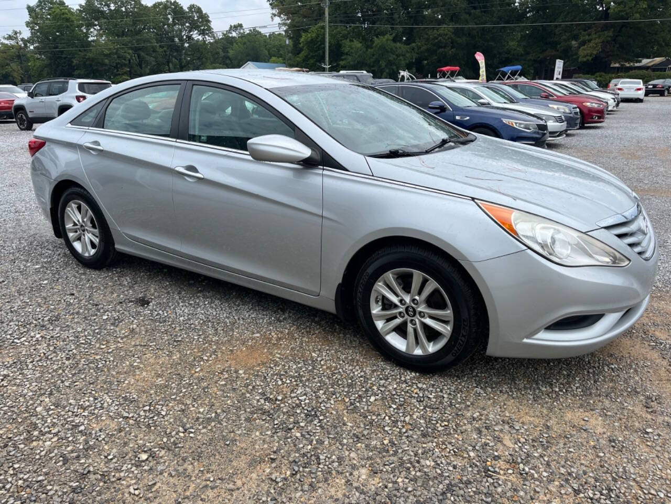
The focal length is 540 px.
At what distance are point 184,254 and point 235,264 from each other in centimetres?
47

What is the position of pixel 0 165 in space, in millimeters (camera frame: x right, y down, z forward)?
(-6378, -1643, 10312)

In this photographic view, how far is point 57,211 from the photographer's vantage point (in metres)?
4.64

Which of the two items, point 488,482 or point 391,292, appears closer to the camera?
point 488,482

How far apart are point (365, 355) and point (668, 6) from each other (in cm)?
6425

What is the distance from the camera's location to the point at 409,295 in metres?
2.87

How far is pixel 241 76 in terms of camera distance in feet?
12.0

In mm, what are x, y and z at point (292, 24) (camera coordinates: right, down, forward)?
(-5889, -30943, 73688)

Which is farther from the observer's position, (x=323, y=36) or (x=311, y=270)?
(x=323, y=36)

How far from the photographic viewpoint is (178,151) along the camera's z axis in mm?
3660

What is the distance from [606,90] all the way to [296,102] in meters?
28.9

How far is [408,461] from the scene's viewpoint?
2.35m

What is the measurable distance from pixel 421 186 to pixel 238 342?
1.50 metres

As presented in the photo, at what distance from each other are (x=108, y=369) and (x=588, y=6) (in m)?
67.2

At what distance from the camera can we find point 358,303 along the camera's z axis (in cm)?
306

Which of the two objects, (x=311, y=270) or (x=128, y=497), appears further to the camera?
(x=311, y=270)

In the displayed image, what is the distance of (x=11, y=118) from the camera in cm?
2166

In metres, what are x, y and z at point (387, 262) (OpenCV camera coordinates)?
(0.28, 0.06, 2.86)

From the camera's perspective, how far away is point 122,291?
415 cm

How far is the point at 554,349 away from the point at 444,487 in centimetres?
90

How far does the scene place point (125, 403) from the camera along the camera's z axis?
2760mm

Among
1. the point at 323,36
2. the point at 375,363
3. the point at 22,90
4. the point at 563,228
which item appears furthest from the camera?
the point at 323,36

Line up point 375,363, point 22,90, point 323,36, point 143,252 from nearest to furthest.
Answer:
point 375,363 < point 143,252 < point 22,90 < point 323,36
